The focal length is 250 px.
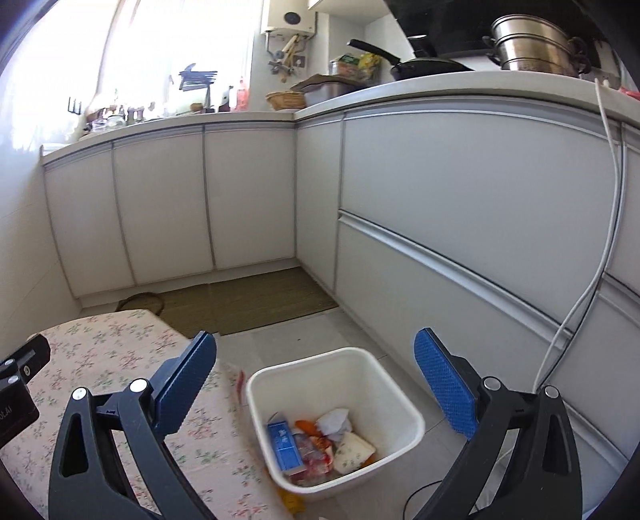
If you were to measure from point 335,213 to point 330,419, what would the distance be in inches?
25.00

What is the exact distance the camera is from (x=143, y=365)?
35.5 centimetres

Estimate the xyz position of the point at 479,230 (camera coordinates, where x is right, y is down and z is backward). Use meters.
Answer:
(0.298, -0.062, -0.374)

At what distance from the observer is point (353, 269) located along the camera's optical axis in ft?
2.602

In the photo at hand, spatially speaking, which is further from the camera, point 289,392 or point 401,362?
point 401,362

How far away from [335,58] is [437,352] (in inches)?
63.97

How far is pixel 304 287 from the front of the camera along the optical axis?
1150mm

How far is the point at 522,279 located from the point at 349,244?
541 millimetres

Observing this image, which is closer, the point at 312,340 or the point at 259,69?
the point at 312,340

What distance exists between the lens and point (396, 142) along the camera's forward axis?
0.515 metres

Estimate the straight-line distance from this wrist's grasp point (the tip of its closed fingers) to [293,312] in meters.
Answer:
0.870

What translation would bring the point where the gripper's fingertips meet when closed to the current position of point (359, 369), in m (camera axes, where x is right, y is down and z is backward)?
(0.083, 0.161, -0.304)

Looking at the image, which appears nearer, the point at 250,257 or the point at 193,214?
the point at 193,214

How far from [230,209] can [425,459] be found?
3.722 ft

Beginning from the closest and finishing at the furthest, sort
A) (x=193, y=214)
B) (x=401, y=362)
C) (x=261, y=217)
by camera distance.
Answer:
(x=401, y=362) < (x=193, y=214) < (x=261, y=217)

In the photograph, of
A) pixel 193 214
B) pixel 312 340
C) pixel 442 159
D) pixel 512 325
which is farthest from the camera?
pixel 193 214

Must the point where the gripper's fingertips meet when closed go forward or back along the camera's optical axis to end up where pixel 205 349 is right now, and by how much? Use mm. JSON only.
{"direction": "back", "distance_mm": 35}

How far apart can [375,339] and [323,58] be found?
157.0cm

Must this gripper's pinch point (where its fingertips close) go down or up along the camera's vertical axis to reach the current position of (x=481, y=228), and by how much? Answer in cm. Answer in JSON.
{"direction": "up", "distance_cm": 10.2}

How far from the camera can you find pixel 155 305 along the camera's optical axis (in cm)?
94.9

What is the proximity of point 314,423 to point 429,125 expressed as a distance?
0.698 metres

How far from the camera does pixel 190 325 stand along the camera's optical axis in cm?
86.4

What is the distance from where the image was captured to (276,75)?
4.176ft

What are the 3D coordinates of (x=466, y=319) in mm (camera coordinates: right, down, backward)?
(306, 111, -424)

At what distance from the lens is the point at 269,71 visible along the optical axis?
124.3 cm

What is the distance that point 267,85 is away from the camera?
1.289 m

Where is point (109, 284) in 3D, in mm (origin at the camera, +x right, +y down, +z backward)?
(-974, 92, -861)
